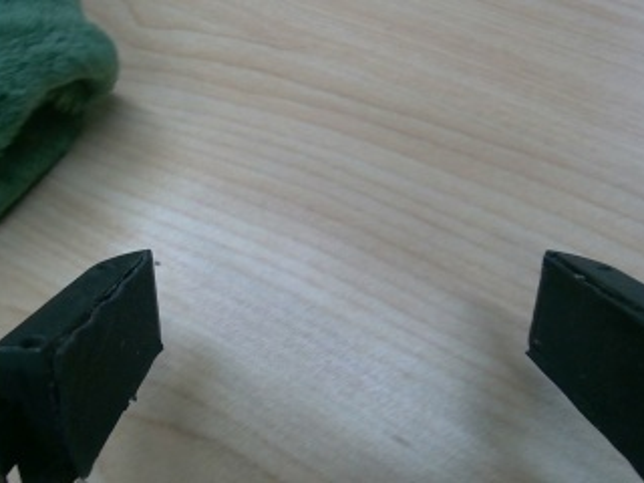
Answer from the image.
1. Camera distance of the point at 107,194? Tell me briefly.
The depth is 0.131 meters.
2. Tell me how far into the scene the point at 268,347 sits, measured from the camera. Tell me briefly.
It's about 0.110 meters away.
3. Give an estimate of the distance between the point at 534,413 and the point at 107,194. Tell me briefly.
Around 0.130 meters, point to point.
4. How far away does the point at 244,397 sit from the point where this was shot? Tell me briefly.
0.104 meters or so.
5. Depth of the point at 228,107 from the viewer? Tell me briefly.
Roughly 0.147 meters.
